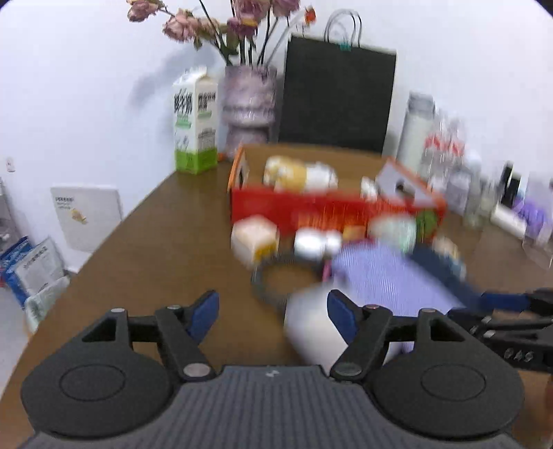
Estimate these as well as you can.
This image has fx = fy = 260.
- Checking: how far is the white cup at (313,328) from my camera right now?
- 7.3 inches
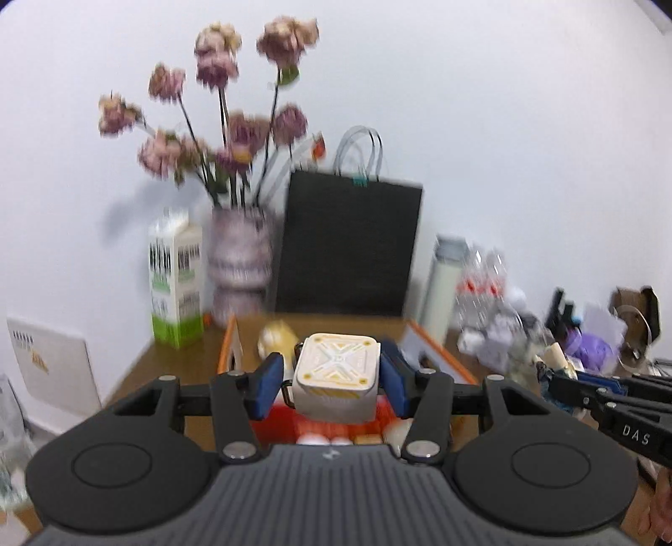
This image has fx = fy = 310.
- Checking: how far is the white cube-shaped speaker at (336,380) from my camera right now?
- 5.3 inches
